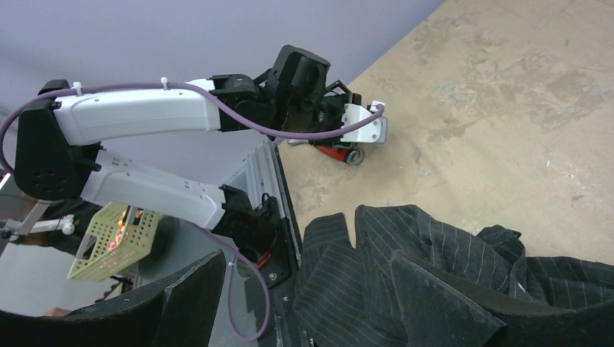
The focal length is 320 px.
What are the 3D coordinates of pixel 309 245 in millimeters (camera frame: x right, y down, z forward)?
(-5, 119, 549)

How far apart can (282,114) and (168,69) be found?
0.355 meters

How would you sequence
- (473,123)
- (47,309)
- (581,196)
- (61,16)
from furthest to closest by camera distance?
(47,309) > (61,16) > (473,123) > (581,196)

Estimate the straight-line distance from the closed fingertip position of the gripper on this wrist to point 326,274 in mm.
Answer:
354

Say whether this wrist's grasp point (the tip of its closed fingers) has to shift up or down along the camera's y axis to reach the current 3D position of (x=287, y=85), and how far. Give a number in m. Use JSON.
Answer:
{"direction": "up", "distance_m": 0.160}

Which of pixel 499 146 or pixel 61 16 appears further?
pixel 61 16

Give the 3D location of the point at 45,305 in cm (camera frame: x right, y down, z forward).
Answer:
(-197.0, 94.4, 228.7)

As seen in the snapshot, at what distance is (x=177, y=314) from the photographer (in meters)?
0.091

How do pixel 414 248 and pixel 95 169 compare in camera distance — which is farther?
pixel 95 169

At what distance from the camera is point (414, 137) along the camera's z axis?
536mm

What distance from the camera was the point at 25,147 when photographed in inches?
13.88

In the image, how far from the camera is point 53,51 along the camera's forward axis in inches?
22.72

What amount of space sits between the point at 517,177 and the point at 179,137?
70.2 cm

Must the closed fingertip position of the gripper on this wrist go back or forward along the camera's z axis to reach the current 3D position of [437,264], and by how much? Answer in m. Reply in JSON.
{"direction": "forward", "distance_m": 0.117}

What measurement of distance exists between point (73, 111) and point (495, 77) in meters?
0.581

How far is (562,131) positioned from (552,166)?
0.167 ft

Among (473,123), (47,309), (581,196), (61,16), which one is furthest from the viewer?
(47,309)

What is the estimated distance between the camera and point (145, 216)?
32.66 inches

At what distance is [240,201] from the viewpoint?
560 mm

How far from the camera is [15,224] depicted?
104.5 centimetres

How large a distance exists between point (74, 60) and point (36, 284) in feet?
8.436

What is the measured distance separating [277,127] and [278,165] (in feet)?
0.996

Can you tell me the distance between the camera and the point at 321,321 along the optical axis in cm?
46.6

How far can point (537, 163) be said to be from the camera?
0.393 m

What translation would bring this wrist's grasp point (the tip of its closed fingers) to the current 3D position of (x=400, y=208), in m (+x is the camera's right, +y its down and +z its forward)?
(0.103, 0.000, 0.216)

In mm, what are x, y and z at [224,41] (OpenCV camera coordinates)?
(-178, -276, 635)

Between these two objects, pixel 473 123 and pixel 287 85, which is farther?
pixel 473 123
